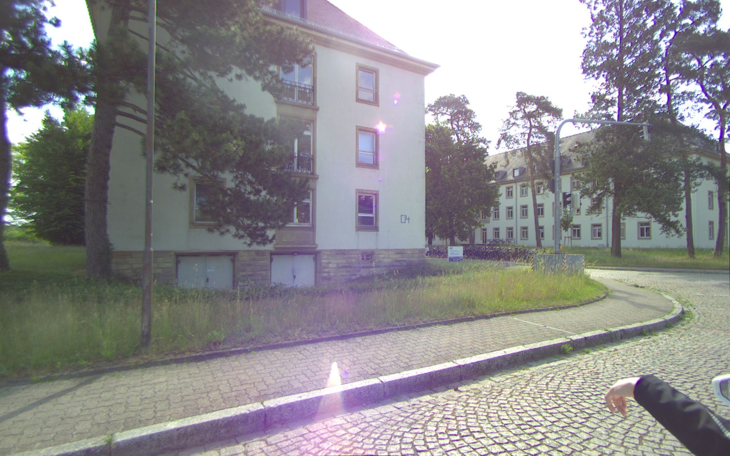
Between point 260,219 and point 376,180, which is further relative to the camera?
point 376,180

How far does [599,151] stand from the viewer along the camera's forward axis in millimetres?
26700

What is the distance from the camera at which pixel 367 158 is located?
24967mm

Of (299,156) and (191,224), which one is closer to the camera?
(191,224)

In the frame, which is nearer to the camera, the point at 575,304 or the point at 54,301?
the point at 54,301

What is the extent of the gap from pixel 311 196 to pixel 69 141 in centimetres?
3608

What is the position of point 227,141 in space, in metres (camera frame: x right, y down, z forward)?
(-3.02, -1.84, 8.05)

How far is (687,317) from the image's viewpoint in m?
7.95

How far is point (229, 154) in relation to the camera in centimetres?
811

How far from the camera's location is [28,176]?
129ft

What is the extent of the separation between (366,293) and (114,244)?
12.2 metres

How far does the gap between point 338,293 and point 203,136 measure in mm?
4433

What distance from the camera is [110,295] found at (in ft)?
25.3

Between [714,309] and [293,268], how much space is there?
1604cm

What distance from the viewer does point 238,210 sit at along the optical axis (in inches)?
412

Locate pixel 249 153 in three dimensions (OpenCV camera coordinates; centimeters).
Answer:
(-292, -184, 923)

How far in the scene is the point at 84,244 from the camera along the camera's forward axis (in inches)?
463

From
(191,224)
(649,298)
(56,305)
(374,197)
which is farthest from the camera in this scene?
(374,197)

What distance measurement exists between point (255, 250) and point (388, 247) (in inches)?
305

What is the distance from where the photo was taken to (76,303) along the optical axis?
669cm

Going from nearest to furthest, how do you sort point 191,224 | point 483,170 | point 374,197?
1. point 191,224
2. point 374,197
3. point 483,170

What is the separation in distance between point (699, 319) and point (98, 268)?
52.8 ft

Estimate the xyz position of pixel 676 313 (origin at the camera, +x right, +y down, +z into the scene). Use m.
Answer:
(6.84, 1.76, 8.30)
